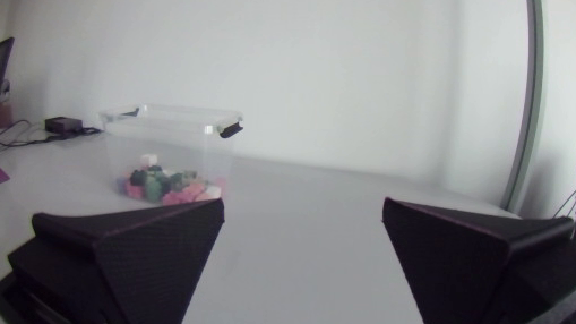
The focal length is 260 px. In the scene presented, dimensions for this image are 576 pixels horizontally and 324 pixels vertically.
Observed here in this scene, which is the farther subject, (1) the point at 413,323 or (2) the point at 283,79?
(2) the point at 283,79

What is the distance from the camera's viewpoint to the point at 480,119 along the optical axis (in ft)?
2.25

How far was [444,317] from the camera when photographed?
5.5 cm

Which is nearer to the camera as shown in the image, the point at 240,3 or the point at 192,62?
the point at 240,3

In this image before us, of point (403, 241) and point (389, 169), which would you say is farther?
point (389, 169)

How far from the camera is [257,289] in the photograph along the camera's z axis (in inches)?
11.95

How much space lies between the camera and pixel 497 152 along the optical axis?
2.310 feet

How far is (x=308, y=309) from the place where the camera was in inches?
10.79

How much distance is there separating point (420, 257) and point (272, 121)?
759 mm

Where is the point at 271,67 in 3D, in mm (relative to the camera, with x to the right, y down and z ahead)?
(-55, -290, 758)

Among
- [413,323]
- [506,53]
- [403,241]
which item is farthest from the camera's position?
[506,53]

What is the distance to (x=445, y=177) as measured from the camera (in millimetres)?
765

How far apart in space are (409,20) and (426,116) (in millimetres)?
308

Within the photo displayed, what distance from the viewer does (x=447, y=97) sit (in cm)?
69.1

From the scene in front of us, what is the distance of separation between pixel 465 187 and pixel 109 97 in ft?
4.80

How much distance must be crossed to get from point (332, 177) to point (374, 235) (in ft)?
0.99

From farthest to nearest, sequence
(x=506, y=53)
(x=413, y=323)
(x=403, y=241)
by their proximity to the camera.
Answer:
(x=506, y=53) → (x=413, y=323) → (x=403, y=241)

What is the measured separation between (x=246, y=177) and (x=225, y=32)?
1.553 ft

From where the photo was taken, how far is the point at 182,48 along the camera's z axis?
784 millimetres

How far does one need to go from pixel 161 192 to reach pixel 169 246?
444 millimetres

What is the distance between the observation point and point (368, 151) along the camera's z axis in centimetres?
78.5

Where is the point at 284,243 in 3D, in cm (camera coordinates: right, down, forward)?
(-0.7, 13.4, 41.2)

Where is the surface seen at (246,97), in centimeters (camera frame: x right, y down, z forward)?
(-13.6, -20.2, 79.9)
